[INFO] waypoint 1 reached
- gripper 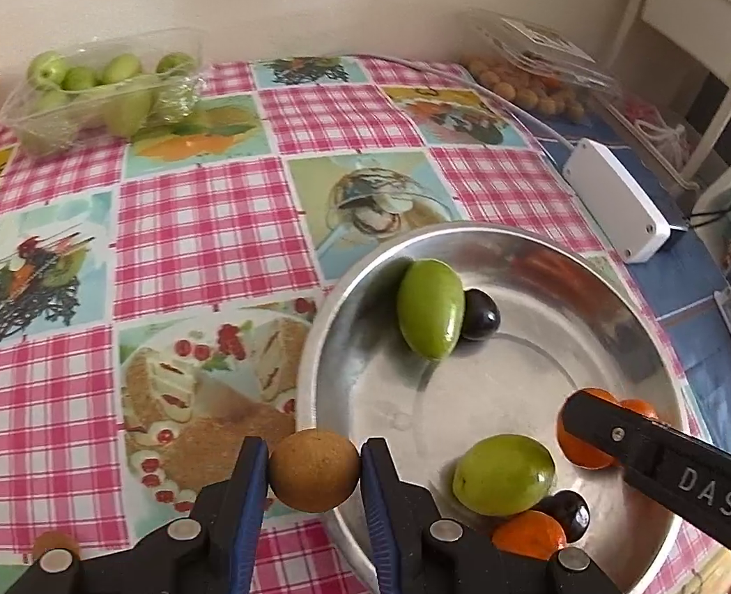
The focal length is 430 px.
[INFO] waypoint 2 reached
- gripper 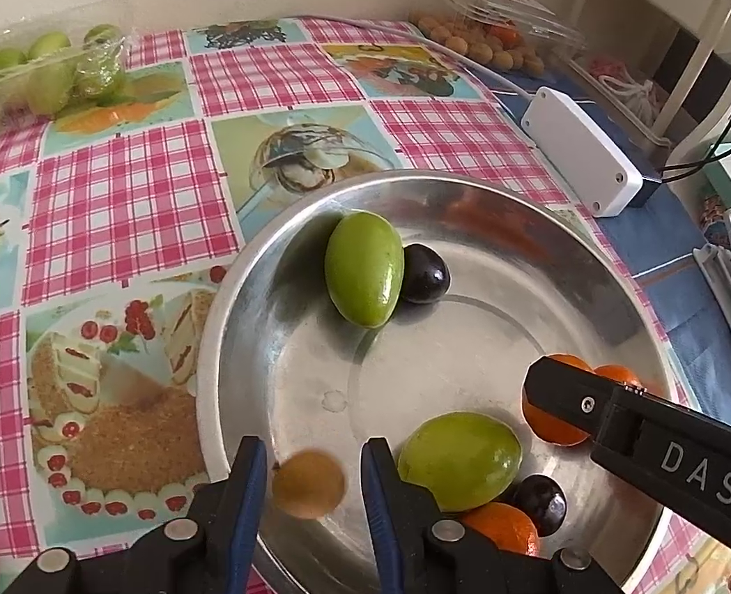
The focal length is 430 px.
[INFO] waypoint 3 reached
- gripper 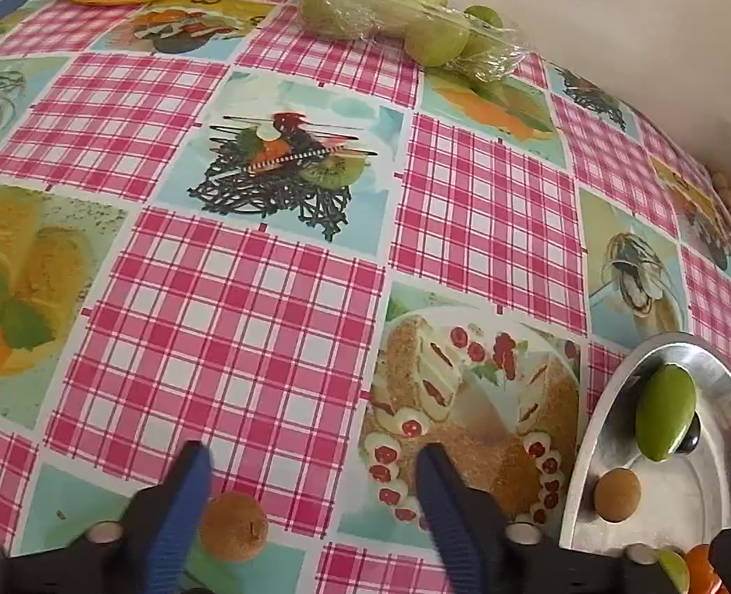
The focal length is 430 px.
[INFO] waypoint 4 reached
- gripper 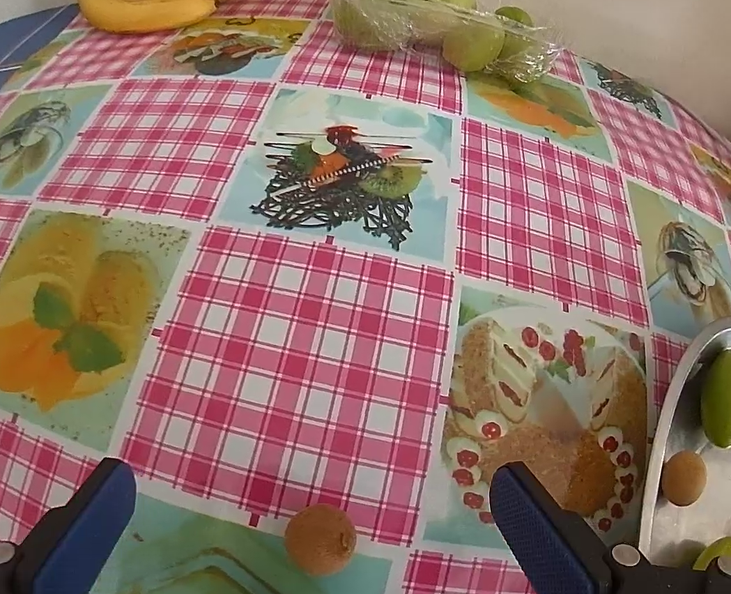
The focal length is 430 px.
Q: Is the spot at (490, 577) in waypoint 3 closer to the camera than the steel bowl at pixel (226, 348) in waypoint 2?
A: Yes
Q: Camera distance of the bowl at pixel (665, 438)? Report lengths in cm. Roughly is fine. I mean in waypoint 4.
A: 14 cm
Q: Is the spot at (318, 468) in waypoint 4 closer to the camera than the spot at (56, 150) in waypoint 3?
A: Yes
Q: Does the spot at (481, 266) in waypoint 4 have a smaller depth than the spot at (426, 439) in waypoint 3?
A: No
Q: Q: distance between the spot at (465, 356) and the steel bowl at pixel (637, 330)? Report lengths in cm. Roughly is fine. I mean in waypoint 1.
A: 12 cm
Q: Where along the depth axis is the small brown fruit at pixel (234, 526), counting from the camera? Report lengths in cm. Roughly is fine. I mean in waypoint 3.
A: 12 cm
